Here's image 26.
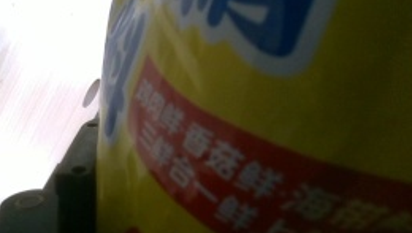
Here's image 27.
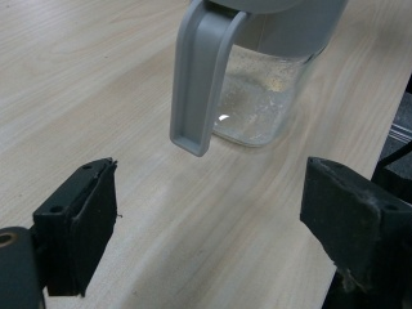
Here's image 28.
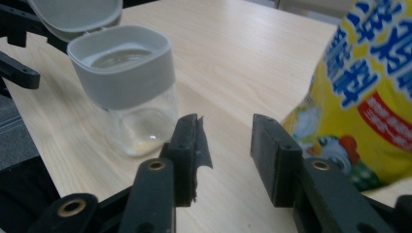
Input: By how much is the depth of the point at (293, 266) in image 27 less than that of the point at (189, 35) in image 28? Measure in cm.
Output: 29.1 cm
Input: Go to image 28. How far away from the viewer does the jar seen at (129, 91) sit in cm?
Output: 16.4 cm
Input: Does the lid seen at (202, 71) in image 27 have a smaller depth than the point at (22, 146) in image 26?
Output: Yes
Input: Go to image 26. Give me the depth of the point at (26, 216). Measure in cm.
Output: 6.9 cm
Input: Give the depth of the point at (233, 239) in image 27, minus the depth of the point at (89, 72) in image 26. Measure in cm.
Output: -15.2 cm
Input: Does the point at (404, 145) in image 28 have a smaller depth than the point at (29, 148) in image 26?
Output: Yes
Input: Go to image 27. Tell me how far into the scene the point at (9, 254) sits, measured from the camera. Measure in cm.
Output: 5.8 cm
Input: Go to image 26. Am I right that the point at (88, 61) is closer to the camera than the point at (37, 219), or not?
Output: No
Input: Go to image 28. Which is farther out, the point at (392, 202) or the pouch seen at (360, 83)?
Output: The point at (392, 202)
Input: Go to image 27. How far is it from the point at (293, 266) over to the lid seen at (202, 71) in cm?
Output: 10.5 cm
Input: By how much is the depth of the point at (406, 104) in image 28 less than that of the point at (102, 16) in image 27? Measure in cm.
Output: 18.9 cm
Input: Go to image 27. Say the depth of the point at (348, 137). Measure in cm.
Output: 20.5 cm
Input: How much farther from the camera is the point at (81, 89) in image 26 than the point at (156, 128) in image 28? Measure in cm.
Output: 5.5 cm
